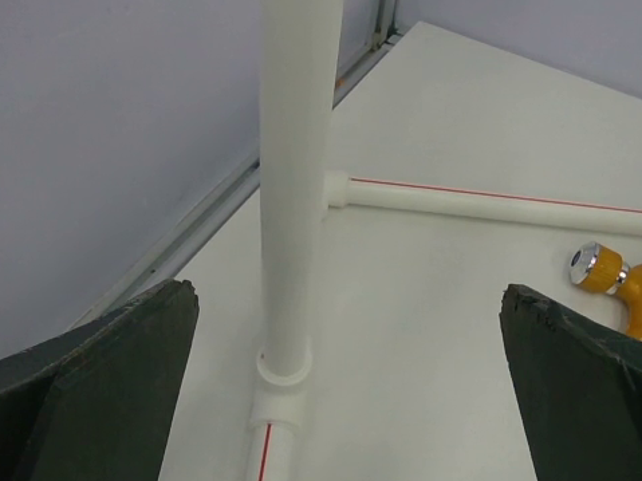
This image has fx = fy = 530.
A string stretched from pixel [304, 268] to pixel [396, 168] would measure 0.279 m.
Seen from the camera, of pixel [251, 150] and pixel [149, 358] the further one is pixel [251, 150].
Of pixel [304, 268] and pixel [150, 228], the lower depth value goes to pixel [304, 268].
The straight-line distance between pixel [325, 417] and pixel [609, 110] is 0.495 m.
From the lens, pixel [325, 417] is about 0.349 m away.
The direct distance between pixel [251, 150] and pixel [149, 358] works out to 0.465 m.
The camera sees pixel [396, 168] at a depth of 0.505 m.
Measured from the camera, pixel [609, 110] is 0.592 m away.
